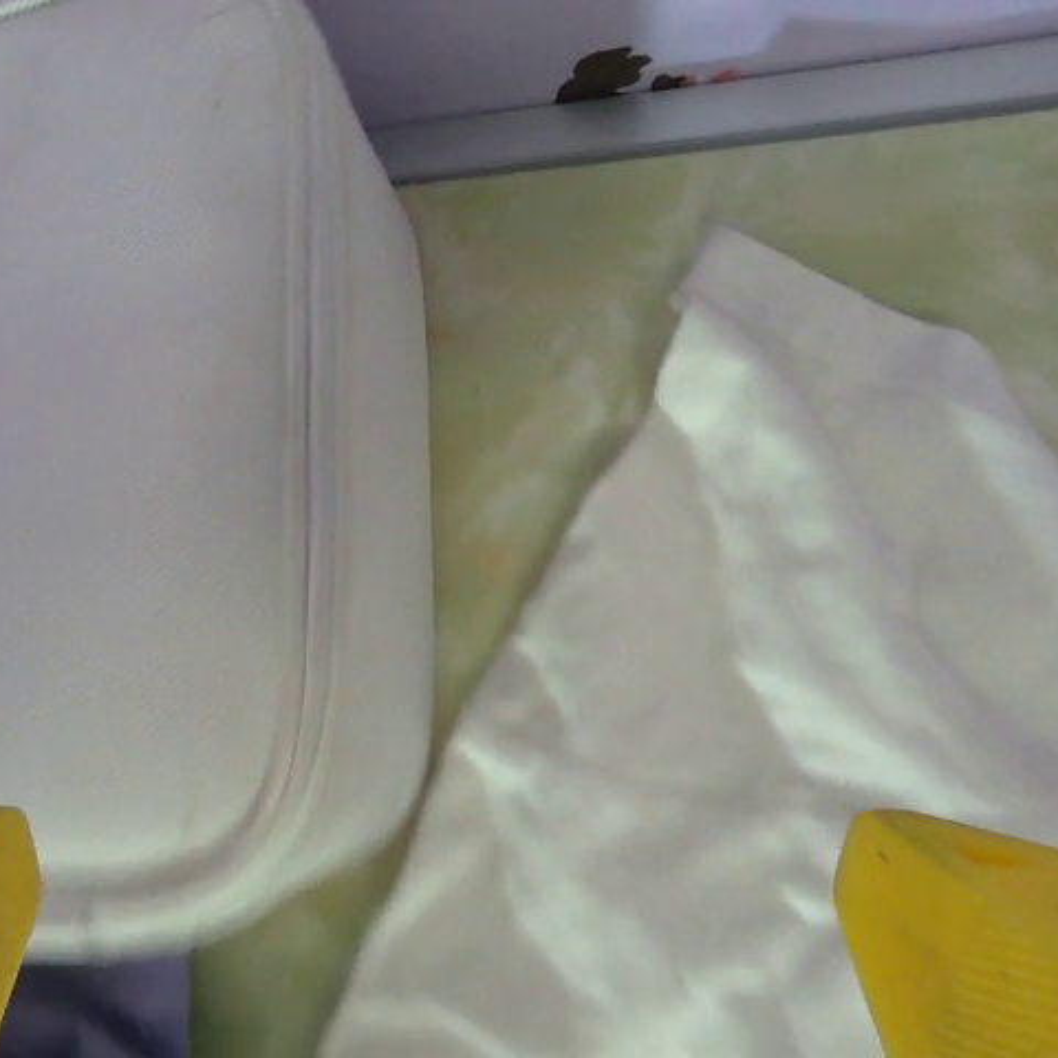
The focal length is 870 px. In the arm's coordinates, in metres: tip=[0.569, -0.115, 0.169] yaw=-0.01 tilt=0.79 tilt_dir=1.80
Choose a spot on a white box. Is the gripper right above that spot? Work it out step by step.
White box: pixel (49, 439)
Going straight down, the gripper lands at: (563, 773)
Offset right in the image ~ -0.100 m
Offset up in the image ~ 0.069 m
Image right, in the arm's axes = (cos(yaw), sin(yaw)) = (cos(-0.01), sin(-0.01)) = (1.000, -0.010)
Image up, in the arm's axes = (-sin(yaw), cos(yaw)) = (0.010, 1.000)
Move = offset right * image right + offset up * image up = -0.100 * (1.000, -0.010) + 0.069 * (0.010, 1.000) = (-0.099, 0.070) m
New position = tip + move = (0.569, -0.115) + (-0.099, 0.070) = (0.470, -0.045) m
Length of the move = sqrt((-0.099)**2 + 0.070**2) = 0.121 m
Lined up (within 0.02 m)? 0.121 >= 0.02, so no
